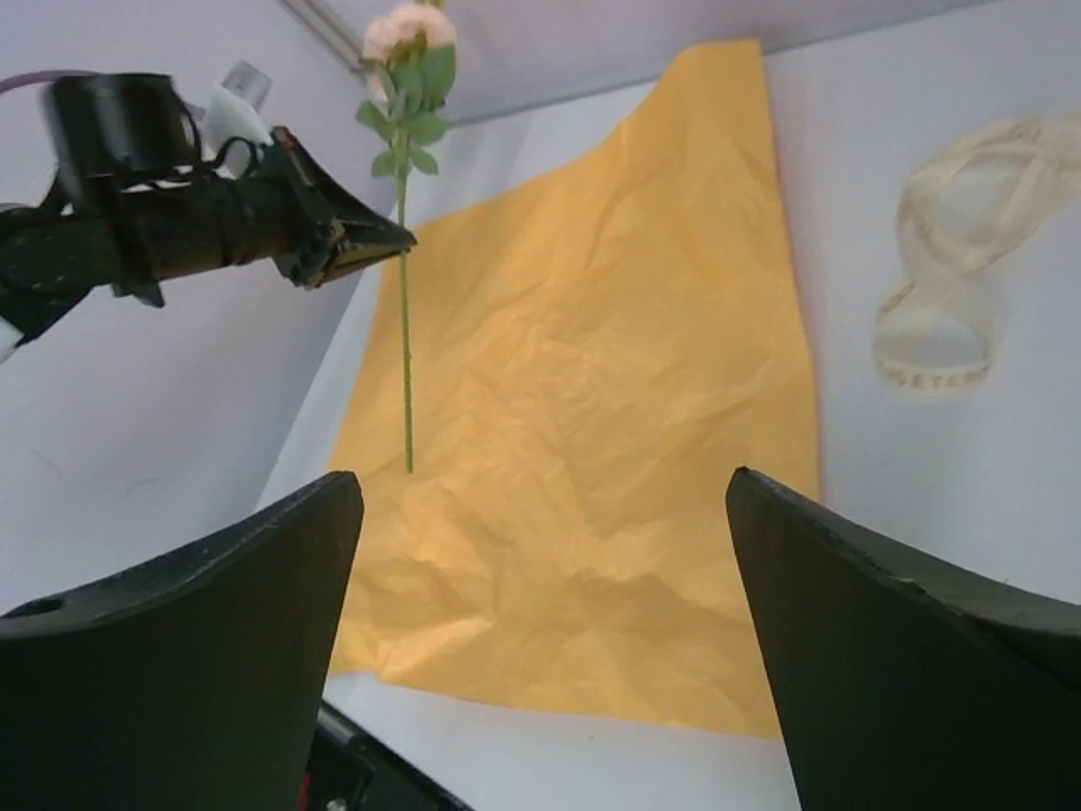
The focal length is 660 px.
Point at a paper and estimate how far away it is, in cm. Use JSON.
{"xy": [610, 345], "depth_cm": 57.2}
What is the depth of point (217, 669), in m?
0.085
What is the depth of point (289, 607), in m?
0.109
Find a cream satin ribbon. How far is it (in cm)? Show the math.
Location: (963, 235)
Edge pixels: (893, 384), (1030, 118)
Size in pixels = √((1030 - 893)² + (384 - 118)²) = 299 px
True size ≈ 20.0 cm
Depth = focal length × true size / size in pixels = 660 × 20.0 / 299 = 44.1 cm
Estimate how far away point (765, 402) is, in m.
0.470
